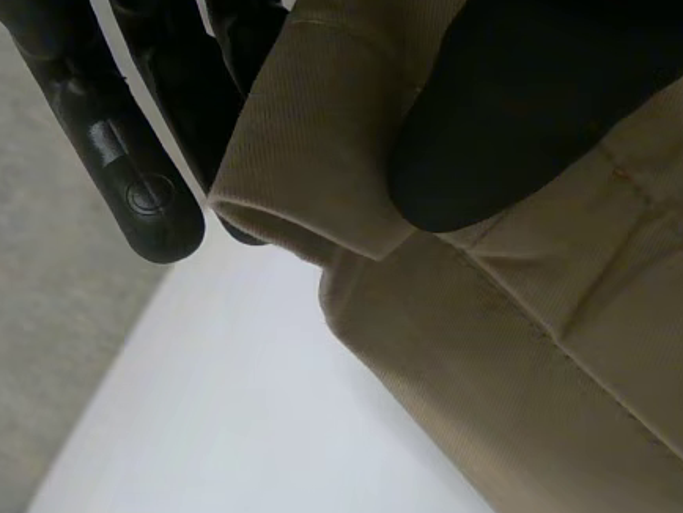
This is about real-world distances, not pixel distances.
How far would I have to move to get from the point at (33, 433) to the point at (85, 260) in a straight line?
Around 7.6 inches

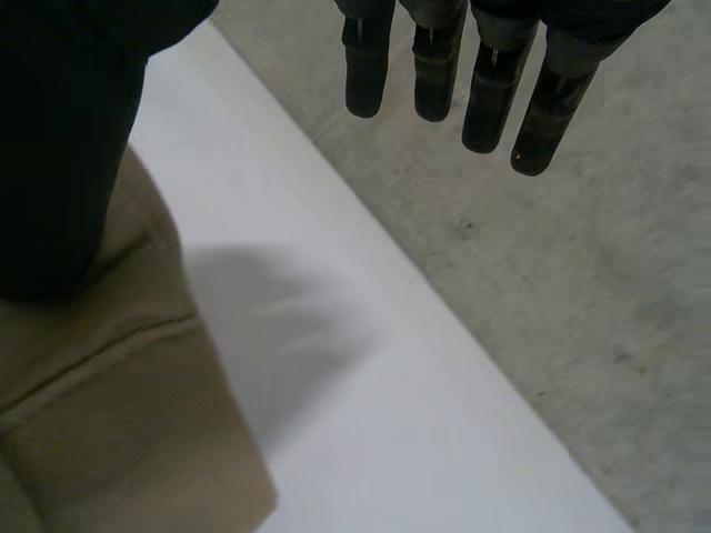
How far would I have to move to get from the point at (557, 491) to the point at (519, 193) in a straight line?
Around 11.4 inches

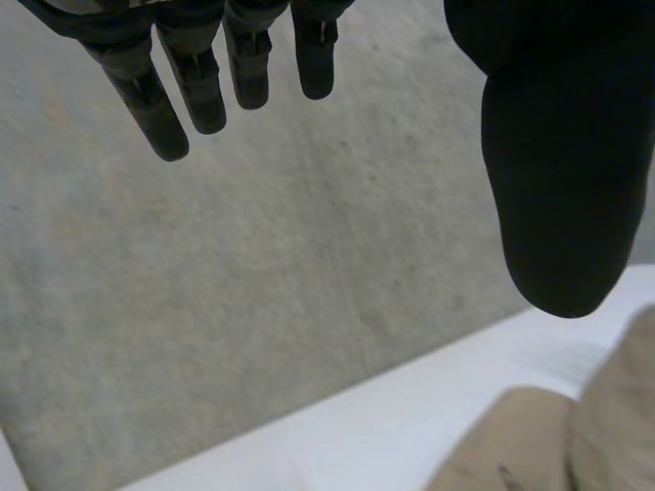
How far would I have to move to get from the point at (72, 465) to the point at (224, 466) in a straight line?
Around 9.5 inches

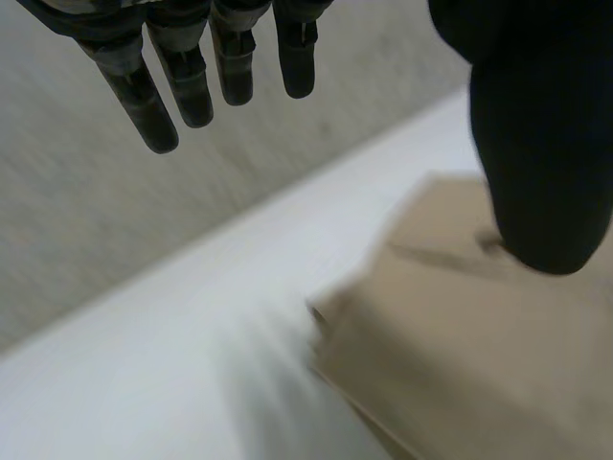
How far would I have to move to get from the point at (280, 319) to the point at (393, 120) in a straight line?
Around 20.3 inches

